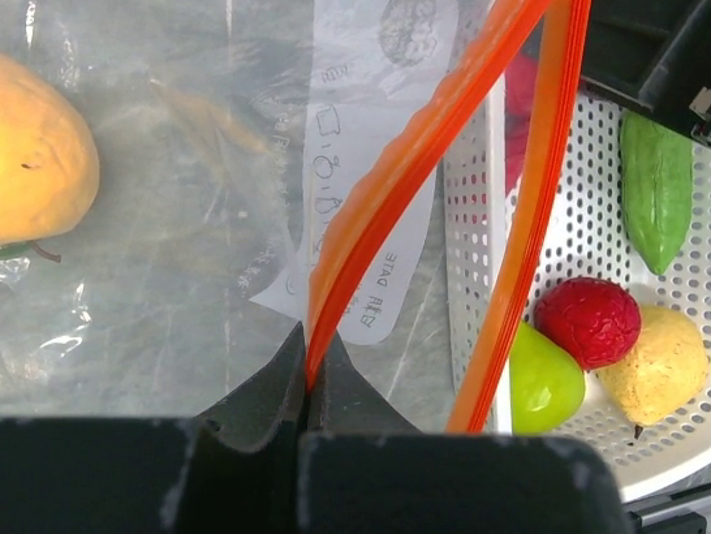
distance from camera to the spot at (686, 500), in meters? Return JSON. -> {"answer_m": 0.504}
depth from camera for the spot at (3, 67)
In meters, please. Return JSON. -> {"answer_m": 0.208}
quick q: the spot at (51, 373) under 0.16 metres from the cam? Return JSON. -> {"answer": false}
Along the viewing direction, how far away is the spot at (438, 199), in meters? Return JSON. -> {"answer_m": 0.356}
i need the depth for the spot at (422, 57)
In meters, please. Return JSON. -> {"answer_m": 0.337}
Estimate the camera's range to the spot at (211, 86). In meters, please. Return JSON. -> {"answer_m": 0.288}
